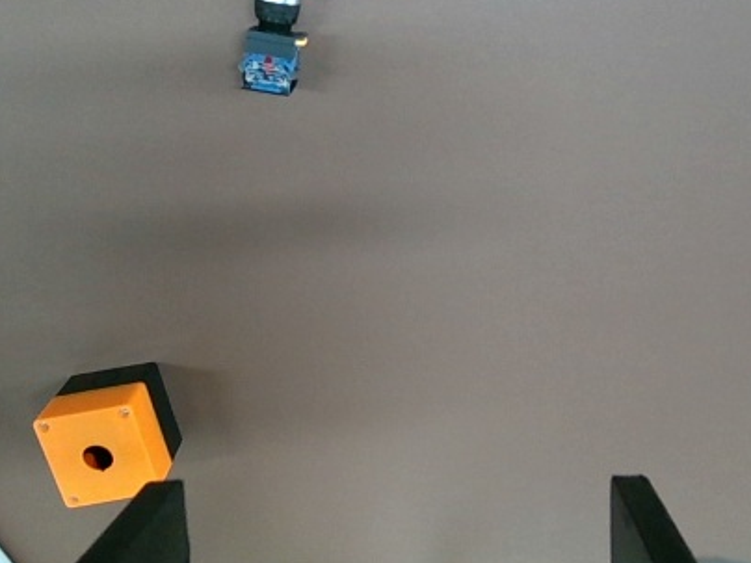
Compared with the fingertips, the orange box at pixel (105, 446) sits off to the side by twenty-three centimetres left.
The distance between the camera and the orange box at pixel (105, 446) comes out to fifty-two centimetres.
